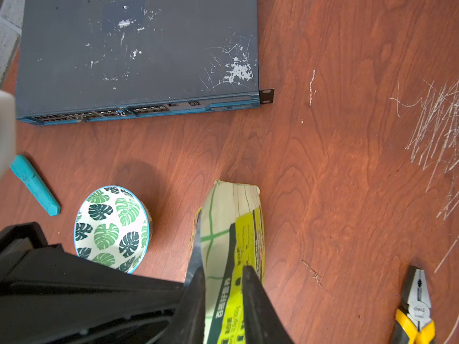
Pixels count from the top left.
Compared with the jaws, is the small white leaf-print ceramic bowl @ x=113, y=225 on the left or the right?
left

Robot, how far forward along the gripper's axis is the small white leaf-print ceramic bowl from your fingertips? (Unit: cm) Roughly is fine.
18 centimeters

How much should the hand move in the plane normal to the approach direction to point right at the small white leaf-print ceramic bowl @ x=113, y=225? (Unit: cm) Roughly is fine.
19 centimeters to the left, 13 centimeters down

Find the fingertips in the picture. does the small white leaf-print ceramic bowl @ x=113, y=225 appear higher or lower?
higher

